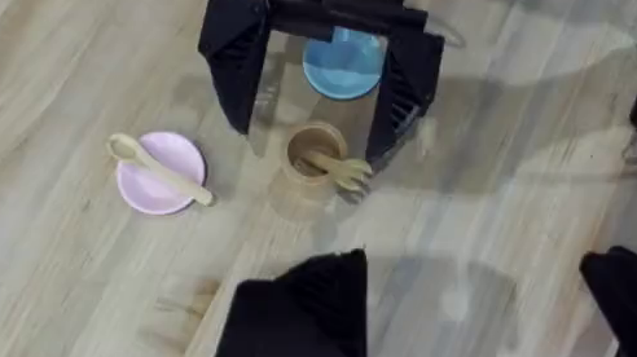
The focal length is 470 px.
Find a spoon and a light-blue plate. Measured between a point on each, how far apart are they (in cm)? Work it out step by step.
Spoon: pixel (126, 149), depth ≈ 43.6 cm
Light-blue plate: pixel (343, 61), depth ≈ 46.7 cm
Difference in the image plane ≈ 22.0 cm
Depth difference = 46.7 − 43.6 = 3.1 cm
Straight-line distance = √(difference in the image plane² + depth difference²) = √(22.0² + 3.1²) = 22.2 cm
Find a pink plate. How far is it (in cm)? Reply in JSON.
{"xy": [148, 194], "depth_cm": 43.7}
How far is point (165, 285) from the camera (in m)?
0.429
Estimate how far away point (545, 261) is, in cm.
45.0
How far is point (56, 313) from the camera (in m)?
0.420
